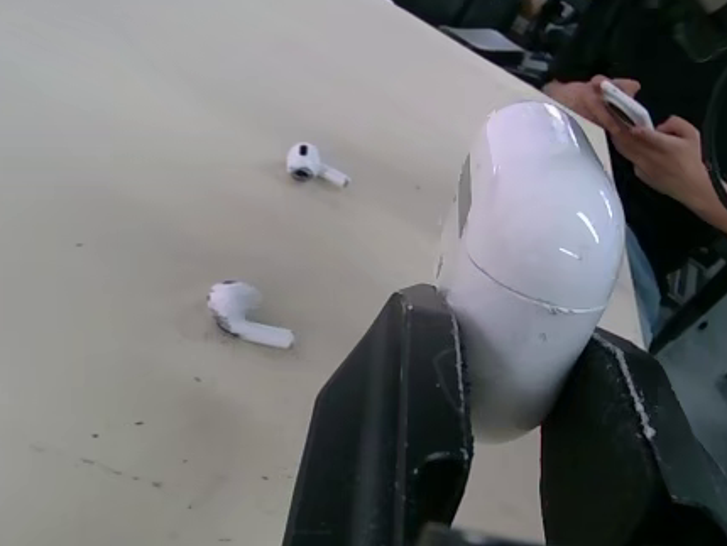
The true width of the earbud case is 21 millimeters.
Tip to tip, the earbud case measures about 44 millimeters.
